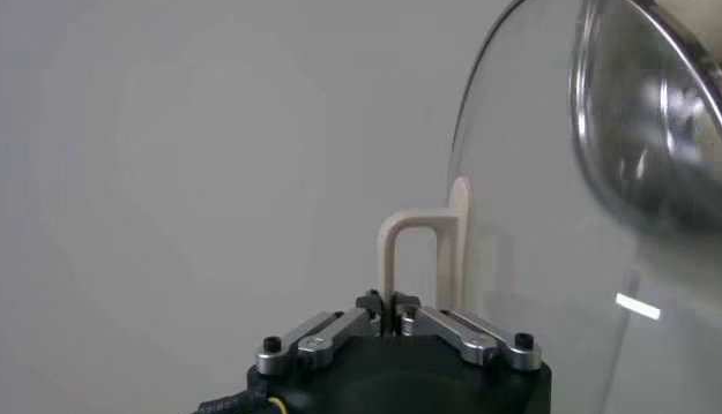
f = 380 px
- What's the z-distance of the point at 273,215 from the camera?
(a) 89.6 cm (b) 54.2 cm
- b
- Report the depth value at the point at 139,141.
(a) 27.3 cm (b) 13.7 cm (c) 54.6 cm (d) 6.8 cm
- c
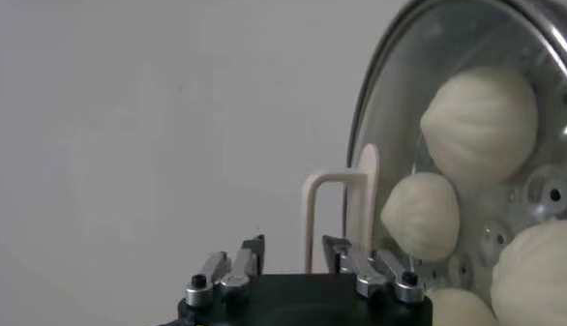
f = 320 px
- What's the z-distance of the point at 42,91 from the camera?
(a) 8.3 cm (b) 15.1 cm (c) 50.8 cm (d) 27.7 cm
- c
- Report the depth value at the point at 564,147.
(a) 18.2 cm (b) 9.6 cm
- a
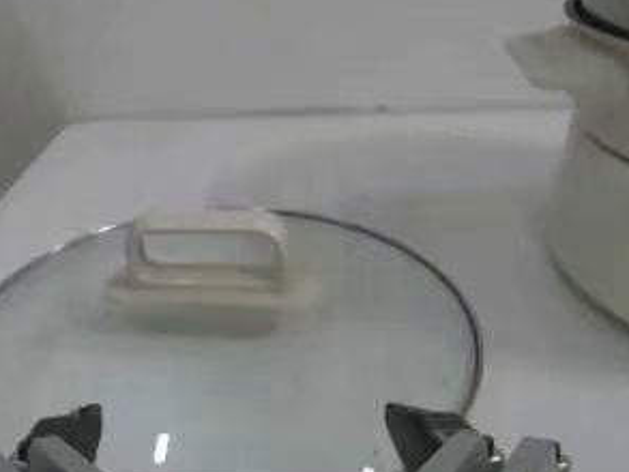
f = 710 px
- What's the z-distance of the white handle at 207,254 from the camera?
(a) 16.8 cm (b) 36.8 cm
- b
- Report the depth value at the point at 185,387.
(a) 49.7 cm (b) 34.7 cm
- b
